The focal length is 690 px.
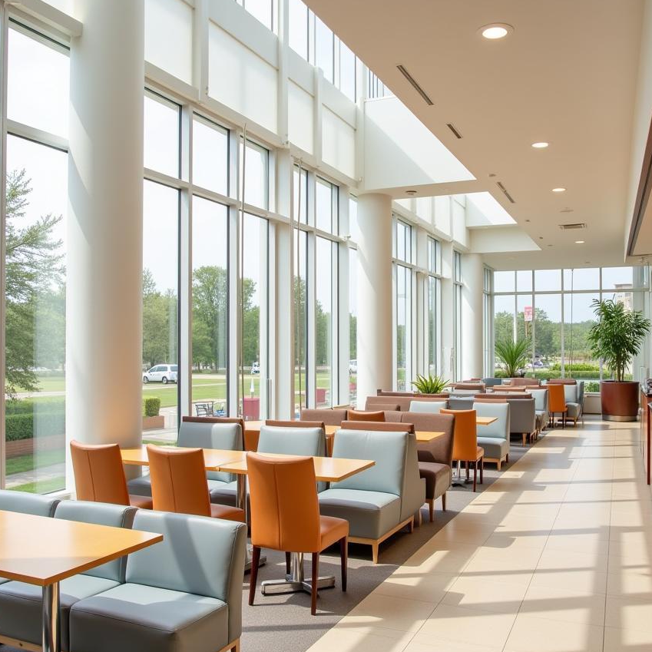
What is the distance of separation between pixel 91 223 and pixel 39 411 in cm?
157

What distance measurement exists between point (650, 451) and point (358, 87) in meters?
7.09

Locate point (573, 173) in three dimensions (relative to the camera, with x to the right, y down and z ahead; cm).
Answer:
(328, -202, 914)

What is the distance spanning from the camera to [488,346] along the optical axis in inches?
775

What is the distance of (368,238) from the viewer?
10919 mm

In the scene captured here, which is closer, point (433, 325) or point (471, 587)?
point (471, 587)

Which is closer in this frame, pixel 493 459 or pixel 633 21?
pixel 633 21

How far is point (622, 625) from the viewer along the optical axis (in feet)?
12.7

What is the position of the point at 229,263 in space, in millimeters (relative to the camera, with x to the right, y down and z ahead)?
(-1133, -737, 8191)

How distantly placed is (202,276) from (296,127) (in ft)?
9.12

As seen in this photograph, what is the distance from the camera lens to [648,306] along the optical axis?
18279 mm

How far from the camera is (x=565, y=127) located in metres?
7.32

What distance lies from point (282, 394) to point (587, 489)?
3.90 meters

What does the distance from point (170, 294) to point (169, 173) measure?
1.23m

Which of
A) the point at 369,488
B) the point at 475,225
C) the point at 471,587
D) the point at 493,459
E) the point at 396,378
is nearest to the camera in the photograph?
the point at 471,587

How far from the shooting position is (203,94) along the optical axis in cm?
732

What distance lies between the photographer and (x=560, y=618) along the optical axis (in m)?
3.98

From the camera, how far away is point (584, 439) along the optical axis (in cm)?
1237

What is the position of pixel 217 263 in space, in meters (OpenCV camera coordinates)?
(-1.24, -0.71, 8.02)

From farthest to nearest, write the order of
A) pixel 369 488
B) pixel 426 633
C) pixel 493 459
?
pixel 493 459, pixel 369 488, pixel 426 633

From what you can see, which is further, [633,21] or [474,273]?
[474,273]

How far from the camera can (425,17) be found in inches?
196

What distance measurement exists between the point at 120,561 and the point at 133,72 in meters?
4.09
